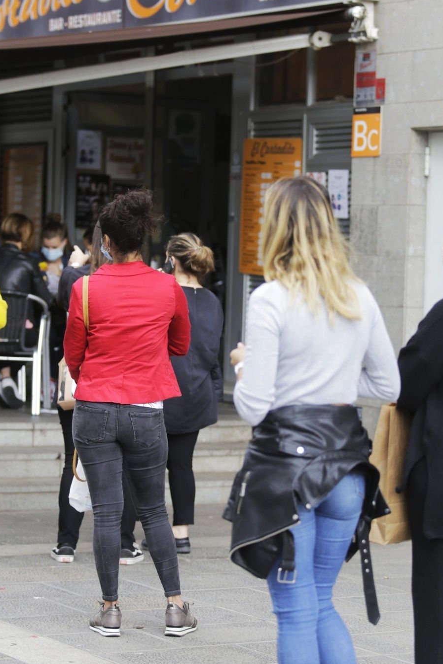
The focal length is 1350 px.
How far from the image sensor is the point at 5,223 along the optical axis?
10.8 metres

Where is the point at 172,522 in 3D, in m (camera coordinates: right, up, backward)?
(-0.30, -1.16, -8.23)

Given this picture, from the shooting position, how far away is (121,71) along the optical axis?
10518 millimetres

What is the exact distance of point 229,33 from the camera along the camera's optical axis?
1020cm

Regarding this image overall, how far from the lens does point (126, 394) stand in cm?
566

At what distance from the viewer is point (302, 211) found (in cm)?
397

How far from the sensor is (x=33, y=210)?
14834 mm

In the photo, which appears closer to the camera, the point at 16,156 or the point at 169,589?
the point at 169,589

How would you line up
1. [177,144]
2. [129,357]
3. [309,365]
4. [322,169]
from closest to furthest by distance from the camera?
[309,365]
[129,357]
[322,169]
[177,144]

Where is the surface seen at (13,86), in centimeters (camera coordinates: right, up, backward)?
(-182, 215, -1173)

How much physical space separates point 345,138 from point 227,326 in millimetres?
2160

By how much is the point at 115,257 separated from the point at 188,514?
212cm

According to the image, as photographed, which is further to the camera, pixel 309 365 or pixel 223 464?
pixel 223 464

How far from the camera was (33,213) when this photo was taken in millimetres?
14851

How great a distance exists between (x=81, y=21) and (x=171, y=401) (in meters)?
6.49

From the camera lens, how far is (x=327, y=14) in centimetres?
1020

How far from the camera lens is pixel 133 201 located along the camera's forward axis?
5.67 meters

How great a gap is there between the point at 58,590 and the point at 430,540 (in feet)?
9.14

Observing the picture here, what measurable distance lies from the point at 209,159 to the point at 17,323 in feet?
15.2

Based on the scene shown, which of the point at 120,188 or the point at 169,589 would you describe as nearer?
the point at 169,589

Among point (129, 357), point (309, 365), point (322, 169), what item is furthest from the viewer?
point (322, 169)

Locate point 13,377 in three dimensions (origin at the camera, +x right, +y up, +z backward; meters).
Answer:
(-1.69, -0.37, -10.95)

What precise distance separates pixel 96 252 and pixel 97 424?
112cm
